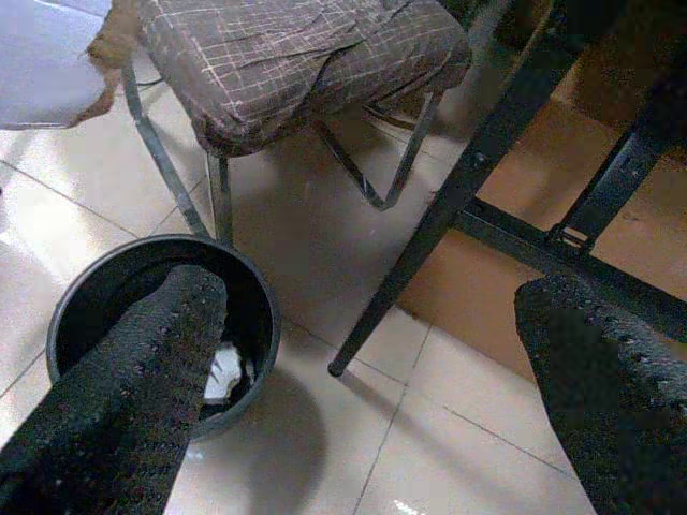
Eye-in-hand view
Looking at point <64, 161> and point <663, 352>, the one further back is point <64, 161>.
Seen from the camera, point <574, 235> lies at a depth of 0.344 metres.
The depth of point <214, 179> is 0.540 metres.
